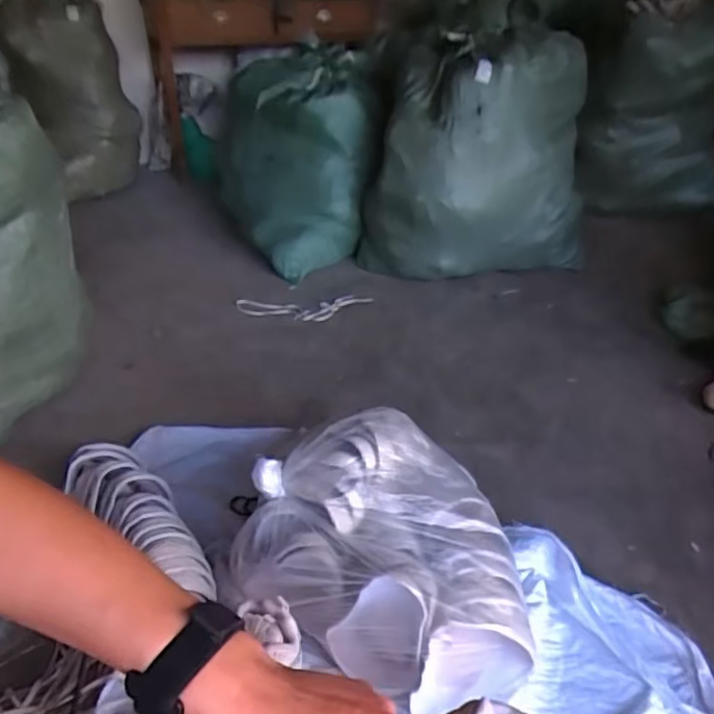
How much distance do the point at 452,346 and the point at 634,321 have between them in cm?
51.4

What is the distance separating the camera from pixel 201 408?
1.505 m

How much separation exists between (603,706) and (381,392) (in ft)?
2.570

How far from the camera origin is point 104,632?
32.6 cm

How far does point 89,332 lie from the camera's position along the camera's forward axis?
1509 millimetres

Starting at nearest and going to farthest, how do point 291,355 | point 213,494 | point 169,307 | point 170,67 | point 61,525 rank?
point 61,525
point 213,494
point 291,355
point 169,307
point 170,67

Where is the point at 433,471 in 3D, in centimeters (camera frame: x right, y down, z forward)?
(12.3, 18.5, 100.1)

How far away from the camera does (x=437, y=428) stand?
1400 millimetres

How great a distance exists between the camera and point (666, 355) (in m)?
1.552

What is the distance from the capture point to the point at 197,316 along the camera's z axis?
1770 mm

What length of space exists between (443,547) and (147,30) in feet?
6.173

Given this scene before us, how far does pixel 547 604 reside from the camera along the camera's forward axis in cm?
100.0

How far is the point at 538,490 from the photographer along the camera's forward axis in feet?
4.080

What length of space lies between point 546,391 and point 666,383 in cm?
28.1

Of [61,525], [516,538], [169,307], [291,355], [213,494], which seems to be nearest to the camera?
[61,525]

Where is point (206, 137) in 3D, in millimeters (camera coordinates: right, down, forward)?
(-517, -751, 2124)

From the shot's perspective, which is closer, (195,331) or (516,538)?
(516,538)

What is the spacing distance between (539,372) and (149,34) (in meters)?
1.611

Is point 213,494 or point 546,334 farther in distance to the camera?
point 546,334

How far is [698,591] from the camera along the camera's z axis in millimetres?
1060

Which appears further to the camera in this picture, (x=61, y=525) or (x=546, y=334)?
(x=546, y=334)

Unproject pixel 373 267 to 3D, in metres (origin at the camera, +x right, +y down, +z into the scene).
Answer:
(0.049, -0.274, 1.897)

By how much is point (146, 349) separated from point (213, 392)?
0.697 feet
